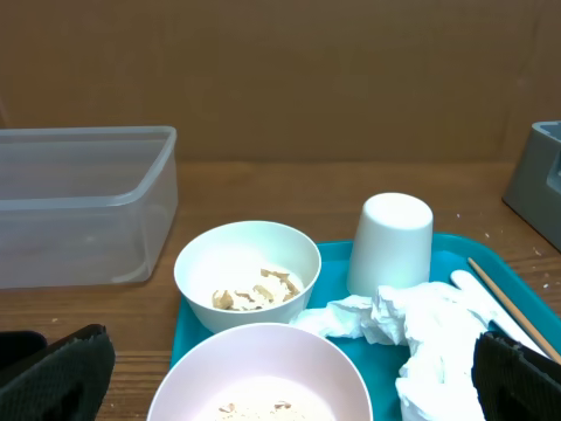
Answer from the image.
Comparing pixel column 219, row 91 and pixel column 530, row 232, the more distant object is pixel column 219, row 91.
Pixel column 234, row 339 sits 24.8 centimeters from the camera.
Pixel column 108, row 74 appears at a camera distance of 55.3 centimeters.
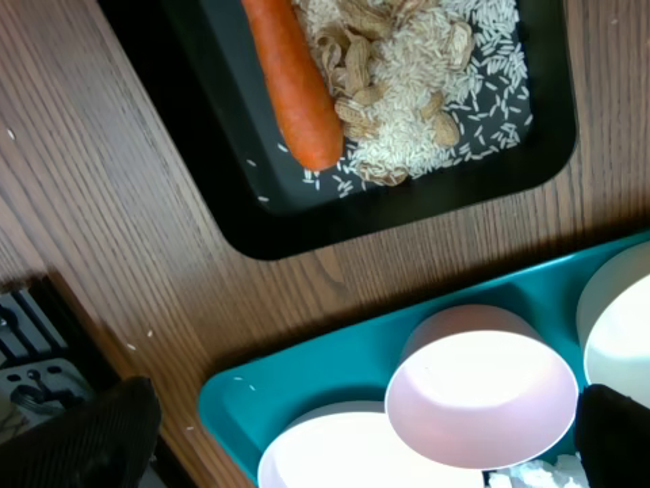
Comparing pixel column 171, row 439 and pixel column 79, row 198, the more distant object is pixel column 171, row 439.
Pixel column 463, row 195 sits 22.9 centimeters from the camera.
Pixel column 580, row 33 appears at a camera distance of 20.8 centimeters.
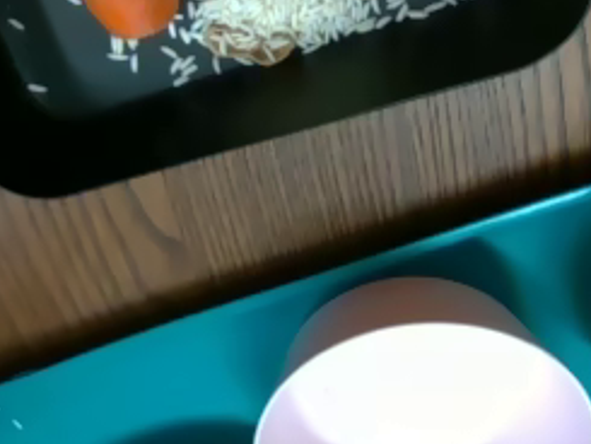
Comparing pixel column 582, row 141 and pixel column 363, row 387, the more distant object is pixel column 363, row 387.
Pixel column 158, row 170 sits 24.0 centimeters from the camera.
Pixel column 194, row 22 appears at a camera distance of 24.7 centimeters.
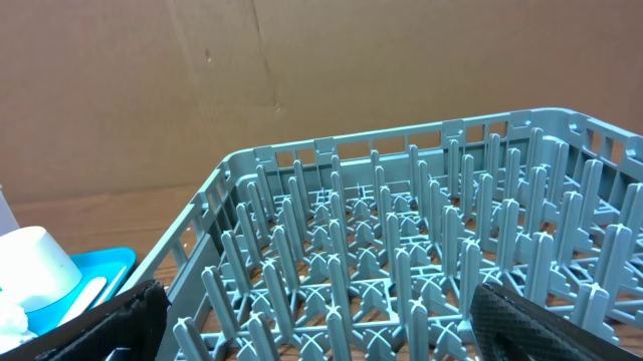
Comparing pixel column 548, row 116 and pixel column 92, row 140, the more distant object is pixel column 92, row 140.
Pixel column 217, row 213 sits 41.4 centimeters from the camera.
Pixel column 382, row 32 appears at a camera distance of 52.3 centimeters.
